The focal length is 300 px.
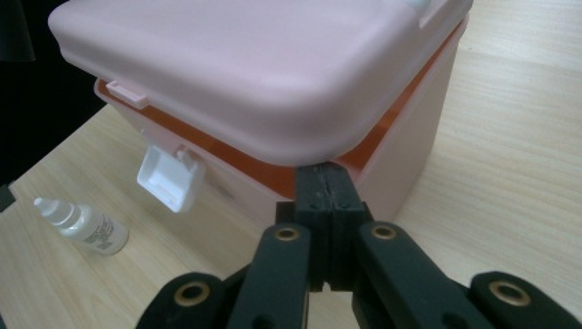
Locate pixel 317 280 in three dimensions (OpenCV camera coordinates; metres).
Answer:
(0.007, 0.030, 0.077)

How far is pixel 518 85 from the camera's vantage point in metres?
0.281

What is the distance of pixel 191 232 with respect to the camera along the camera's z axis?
0.278 m

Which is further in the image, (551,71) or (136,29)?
(551,71)

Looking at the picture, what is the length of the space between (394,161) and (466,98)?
184mm

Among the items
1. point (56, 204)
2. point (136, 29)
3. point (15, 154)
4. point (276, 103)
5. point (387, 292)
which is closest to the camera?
point (387, 292)

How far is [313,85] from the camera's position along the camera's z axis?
81 millimetres

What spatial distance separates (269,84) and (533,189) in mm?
241

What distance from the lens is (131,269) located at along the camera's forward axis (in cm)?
27.2

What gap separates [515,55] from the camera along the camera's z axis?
0.301 metres

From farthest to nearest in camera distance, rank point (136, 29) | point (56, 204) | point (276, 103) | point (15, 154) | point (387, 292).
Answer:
point (15, 154) > point (56, 204) > point (136, 29) > point (276, 103) > point (387, 292)

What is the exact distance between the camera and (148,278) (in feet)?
0.860

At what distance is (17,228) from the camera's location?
1.102 ft

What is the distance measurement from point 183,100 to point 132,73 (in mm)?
39

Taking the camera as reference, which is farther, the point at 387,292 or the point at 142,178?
the point at 142,178

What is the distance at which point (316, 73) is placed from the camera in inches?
3.27

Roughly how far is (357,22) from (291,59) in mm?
26

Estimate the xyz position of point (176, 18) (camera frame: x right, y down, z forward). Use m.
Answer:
(-0.049, -0.063, 0.128)

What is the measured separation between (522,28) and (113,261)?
19.05 inches

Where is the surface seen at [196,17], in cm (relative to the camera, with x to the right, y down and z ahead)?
(-3.9, -6.2, 12.5)

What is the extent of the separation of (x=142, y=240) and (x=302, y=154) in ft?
0.841

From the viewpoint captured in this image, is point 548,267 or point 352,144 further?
point 548,267

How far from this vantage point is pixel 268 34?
0.321ft
